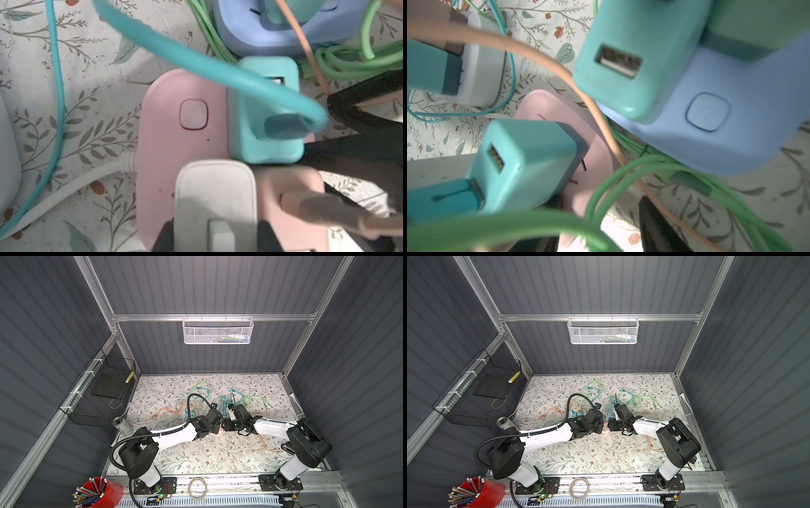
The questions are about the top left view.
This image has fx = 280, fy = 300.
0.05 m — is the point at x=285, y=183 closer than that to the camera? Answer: No.
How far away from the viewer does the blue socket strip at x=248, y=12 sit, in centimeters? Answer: The blue socket strip at x=248, y=12 sits about 16.1 cm away.
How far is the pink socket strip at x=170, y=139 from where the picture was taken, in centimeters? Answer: The pink socket strip at x=170, y=139 sits about 15.3 cm away.
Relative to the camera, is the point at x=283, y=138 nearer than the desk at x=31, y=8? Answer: Yes.
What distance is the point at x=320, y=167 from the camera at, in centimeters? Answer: The depth is 12.2 cm.
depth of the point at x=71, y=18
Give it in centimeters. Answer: It's about 18.6 cm away.
